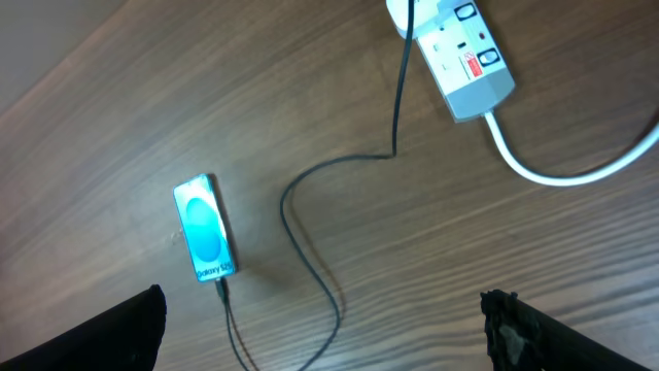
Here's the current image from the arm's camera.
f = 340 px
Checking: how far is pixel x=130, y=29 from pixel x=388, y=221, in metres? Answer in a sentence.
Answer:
Pixel x=388, y=221 lies at a distance from pixel x=130, y=29 of about 0.506 metres.
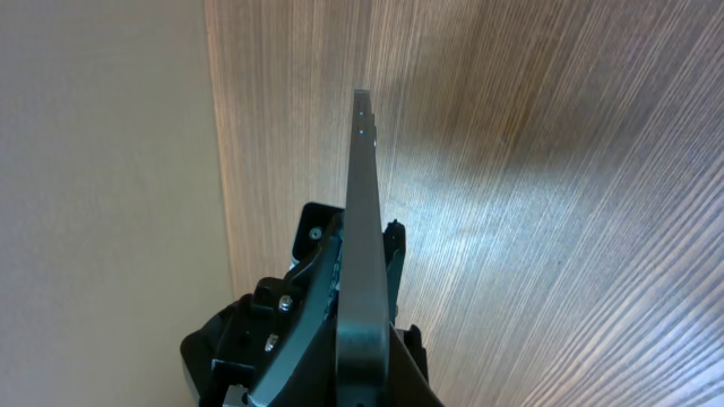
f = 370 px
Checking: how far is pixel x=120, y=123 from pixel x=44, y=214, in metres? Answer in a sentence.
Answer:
Pixel x=44, y=214 lies at a distance from pixel x=120, y=123 of about 0.123 metres.
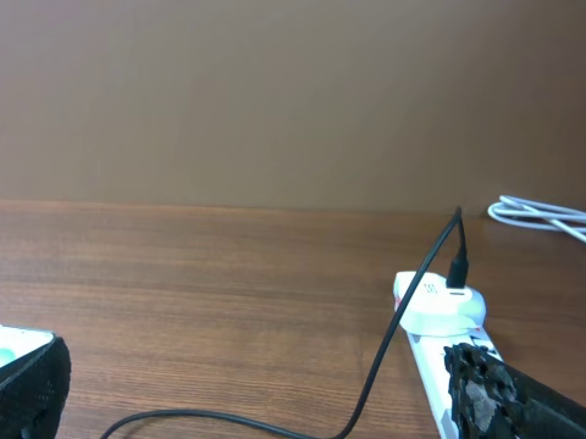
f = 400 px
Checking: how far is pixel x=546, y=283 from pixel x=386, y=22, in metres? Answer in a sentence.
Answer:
Pixel x=386, y=22 lies at a distance from pixel x=546, y=283 of about 0.380 metres.
